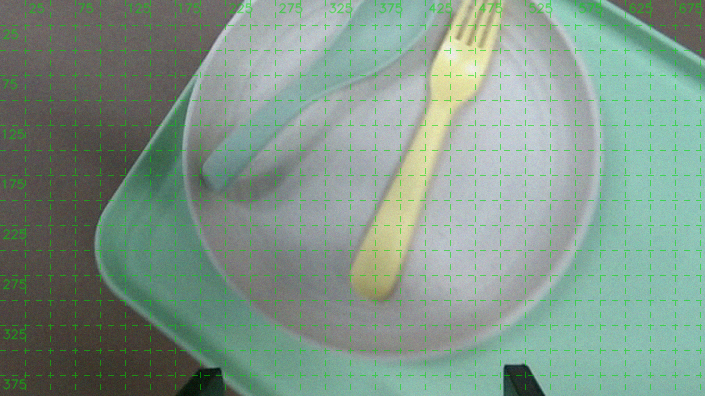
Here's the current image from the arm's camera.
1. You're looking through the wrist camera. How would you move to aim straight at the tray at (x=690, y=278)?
Approximately 15.5 cm to the right and 1.6 cm up.
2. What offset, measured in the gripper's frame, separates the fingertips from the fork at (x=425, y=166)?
Move 2.6 cm to the right, 7.0 cm up and 8.7 cm forward.
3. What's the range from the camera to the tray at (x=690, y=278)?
23.2 cm, roughly.
